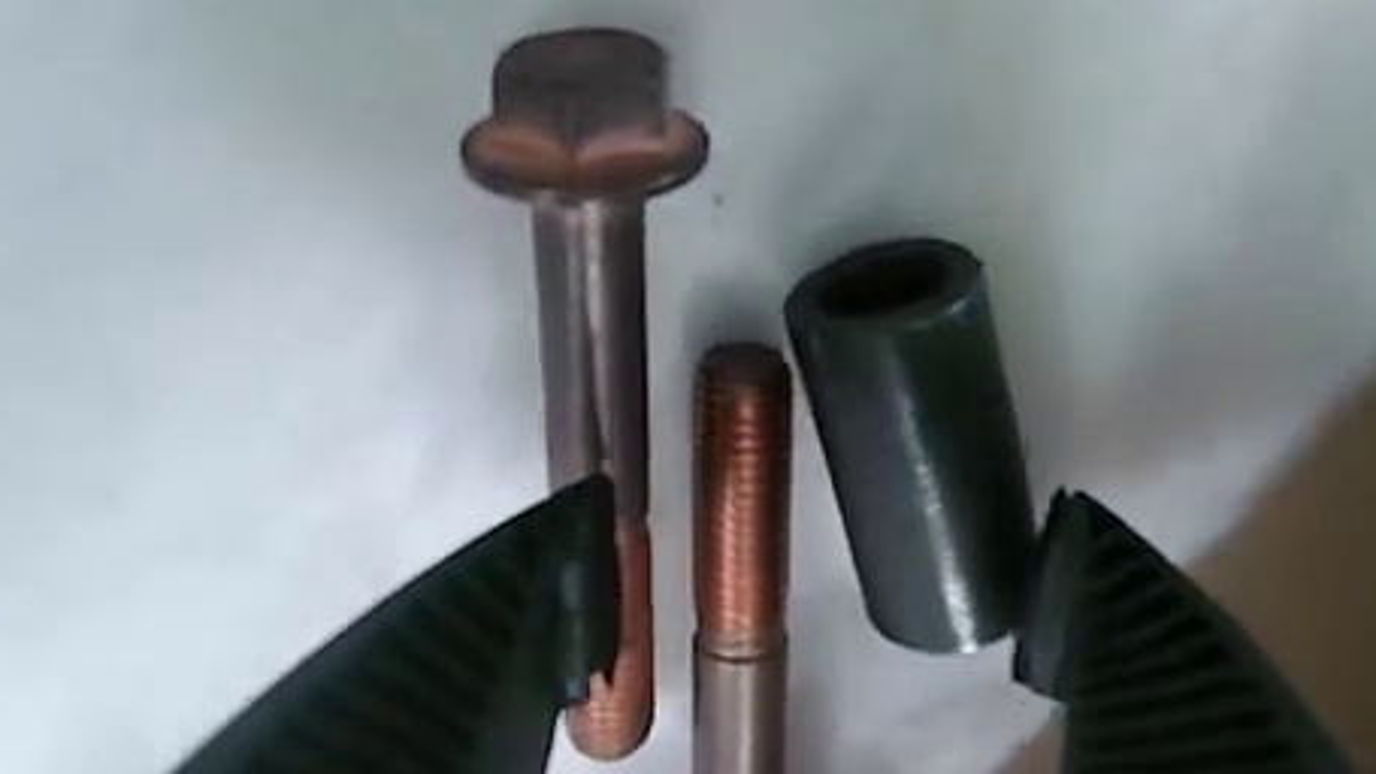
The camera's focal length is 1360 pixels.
At full length, the black tube at (893, 328) measures close to 4.2 cm.
Edge to edge, the black tube at (893, 328) spans 1.9 cm.
The camera depth at the black tube at (893, 328) is 12.4 cm.
